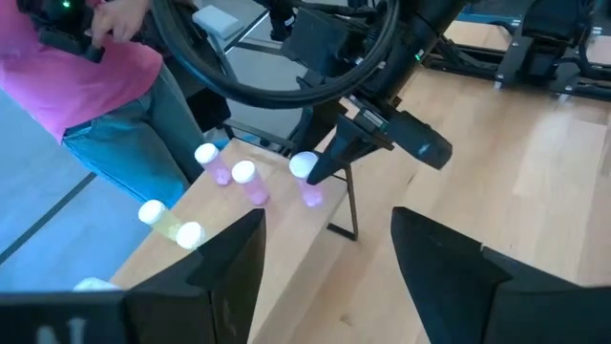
An arm moving in from the image's right side grabs the first object it reaches horizontally. Which is it, the bottle at column 208, row 158 or the white cap at column 304, row 161?
Options: the bottle | the white cap
the white cap
If the photo were cut vertically halfway between the white cap at column 304, row 161 and the bottle at column 208, row 158, would the bottle at column 208, row 158 be on the left or right piece?
Options: right | left
left
